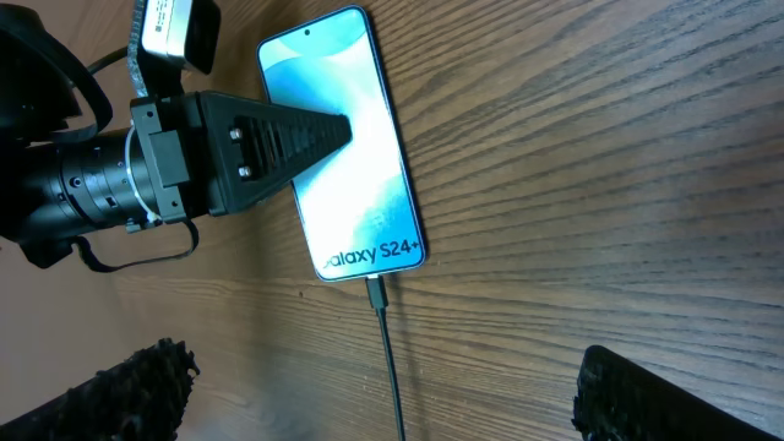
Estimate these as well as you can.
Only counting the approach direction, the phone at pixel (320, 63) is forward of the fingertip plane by 0.188 m.
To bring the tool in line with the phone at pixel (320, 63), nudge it left.
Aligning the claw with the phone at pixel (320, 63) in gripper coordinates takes 0.043 m left and 0.057 m up.
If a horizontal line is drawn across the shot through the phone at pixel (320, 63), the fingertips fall below it.
